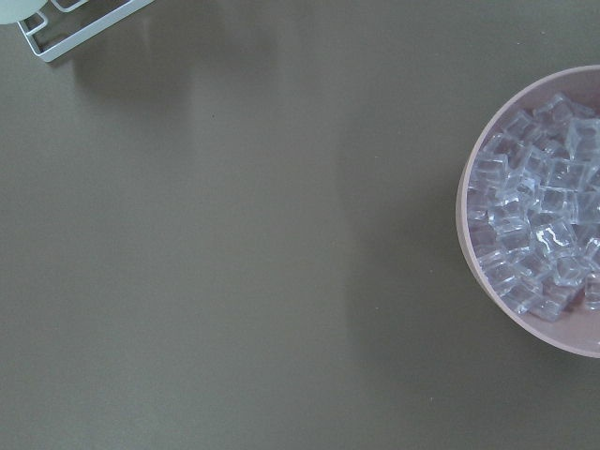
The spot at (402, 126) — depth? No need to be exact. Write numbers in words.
thirty-nine centimetres
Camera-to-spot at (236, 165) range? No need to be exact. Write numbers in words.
forty centimetres
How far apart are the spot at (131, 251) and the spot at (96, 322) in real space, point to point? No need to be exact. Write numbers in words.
seven centimetres
